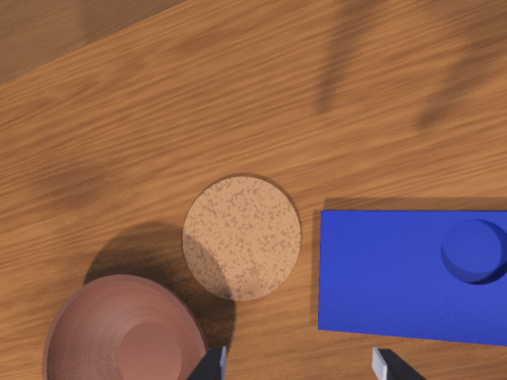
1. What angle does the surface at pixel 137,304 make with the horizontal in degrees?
38°
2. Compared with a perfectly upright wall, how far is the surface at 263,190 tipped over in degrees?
90°
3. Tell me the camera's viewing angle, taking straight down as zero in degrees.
19°
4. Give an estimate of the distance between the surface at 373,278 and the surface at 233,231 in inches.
4 inches
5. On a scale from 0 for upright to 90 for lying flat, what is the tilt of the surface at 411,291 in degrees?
90°
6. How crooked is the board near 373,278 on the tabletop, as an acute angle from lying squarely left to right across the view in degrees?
2°
